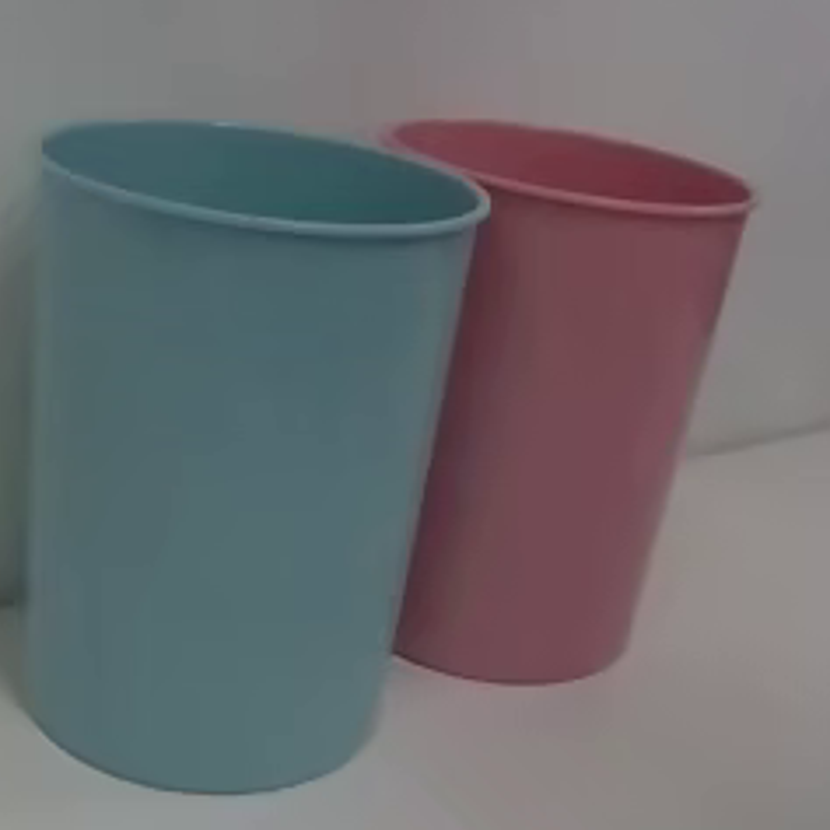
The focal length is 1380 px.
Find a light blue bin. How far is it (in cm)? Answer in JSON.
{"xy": [236, 397], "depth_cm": 44.1}
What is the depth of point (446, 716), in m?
0.578
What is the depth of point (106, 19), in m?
0.540
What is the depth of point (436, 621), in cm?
60.3
